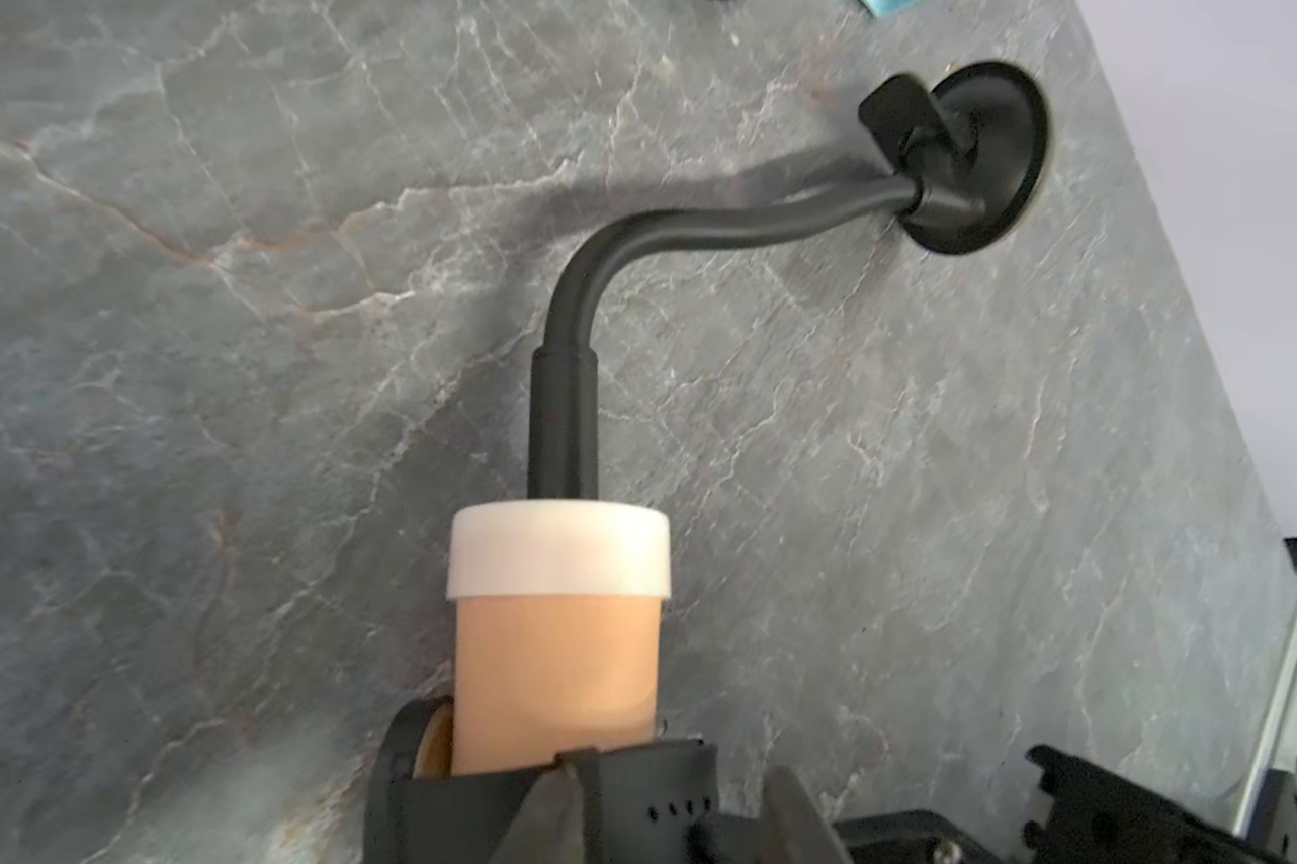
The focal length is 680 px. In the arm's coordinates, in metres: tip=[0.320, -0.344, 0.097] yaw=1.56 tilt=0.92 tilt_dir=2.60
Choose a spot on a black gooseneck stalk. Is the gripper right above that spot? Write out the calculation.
Black gooseneck stalk: pixel (966, 135)
Spot straight below the gripper: (590, 786)
Gap right in the image ≈ 0.154 m
Gap up in the image ≈ 0.187 m
Image right, in the arm's axes = (cos(yaw), sin(yaw)) = (cos(1.56), sin(1.56)) = (0.011, 1.000)
Image up, in the arm's axes = (-sin(yaw), cos(yaw)) = (-1.000, 0.011)
Move = gap right × image right + gap up × image up = 0.154 × (0.011, 1.000) + 0.187 × (-1.000, 0.011) = (-0.185, 0.156) m
Goal = tip + move = (0.320, -0.344) + (-0.185, 0.156) = (0.135, -0.188) m
Length of the move = √((-0.185)² + 0.156²) = 0.242 m
Lined up (within 0.02 m)? 0.242 ≥ 0.02, so no
